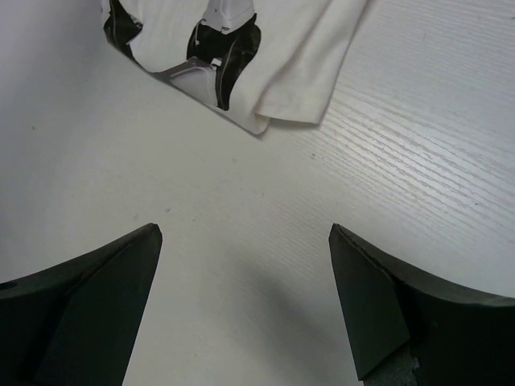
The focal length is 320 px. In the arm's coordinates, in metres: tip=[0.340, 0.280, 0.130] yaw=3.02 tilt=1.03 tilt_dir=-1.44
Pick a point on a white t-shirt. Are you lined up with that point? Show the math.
White t-shirt: at (260, 60)
Where the gripper would land, going straight down: (303, 231)
Error right in the picture: about -0.024 m
Error up in the picture: about 0.131 m
Picture right, in the arm's axes = (cos(yaw), sin(yaw)) = (cos(3.02), sin(3.02)) = (-0.993, 0.121)
Picture up, in the arm's axes = (-sin(yaw), cos(yaw)) = (-0.121, -0.993)
Move = error right * picture right + error up * picture up = -0.024 * (-0.993, 0.121) + 0.131 * (-0.121, -0.993) = (0.008, -0.133) m
New position = tip + move = (0.340, 0.280) + (0.008, -0.133) = (0.348, 0.147) m
Length of the move = sqrt(0.008^2 + (-0.133)^2) = 0.133 m
Lined up (within 0.02 m)? 0.133 >= 0.02, so no
